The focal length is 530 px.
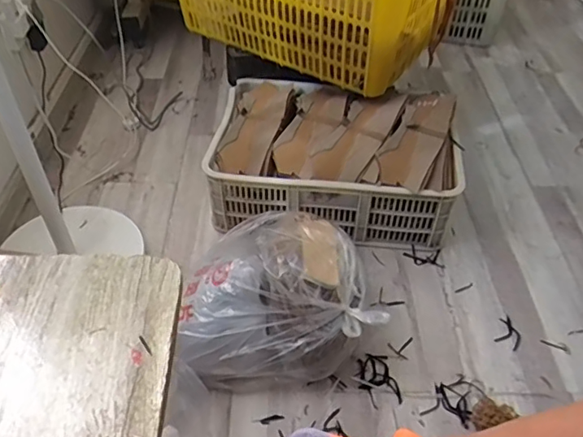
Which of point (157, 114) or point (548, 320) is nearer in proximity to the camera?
point (548, 320)

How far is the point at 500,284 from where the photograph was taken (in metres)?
1.283

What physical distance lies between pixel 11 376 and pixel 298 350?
56.6cm

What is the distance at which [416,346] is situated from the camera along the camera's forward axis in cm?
115.9

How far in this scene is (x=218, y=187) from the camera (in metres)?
1.298

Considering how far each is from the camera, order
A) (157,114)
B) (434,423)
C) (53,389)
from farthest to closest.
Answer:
(157,114) > (434,423) > (53,389)

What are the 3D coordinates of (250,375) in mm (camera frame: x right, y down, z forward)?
(-80, 308, 1045)

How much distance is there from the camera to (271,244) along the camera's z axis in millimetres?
1007

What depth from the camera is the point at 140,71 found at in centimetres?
204.2

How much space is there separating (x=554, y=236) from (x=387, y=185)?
52.6cm

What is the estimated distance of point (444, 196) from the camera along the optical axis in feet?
3.994

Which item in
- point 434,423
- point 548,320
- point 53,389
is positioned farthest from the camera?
point 548,320

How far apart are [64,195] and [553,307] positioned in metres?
1.328

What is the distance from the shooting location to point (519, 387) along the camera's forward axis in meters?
1.098

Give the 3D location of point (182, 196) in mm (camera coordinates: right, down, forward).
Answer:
(-310, -61, 1518)

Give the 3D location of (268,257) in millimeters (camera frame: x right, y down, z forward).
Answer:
(-42, 72, 993)

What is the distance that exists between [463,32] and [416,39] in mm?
851

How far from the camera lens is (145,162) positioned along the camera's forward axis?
1629 mm

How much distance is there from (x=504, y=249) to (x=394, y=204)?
343mm

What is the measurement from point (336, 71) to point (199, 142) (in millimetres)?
527

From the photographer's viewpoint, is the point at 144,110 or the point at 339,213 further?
the point at 144,110

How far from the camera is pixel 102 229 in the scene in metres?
1.369

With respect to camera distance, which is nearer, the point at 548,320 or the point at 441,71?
the point at 548,320
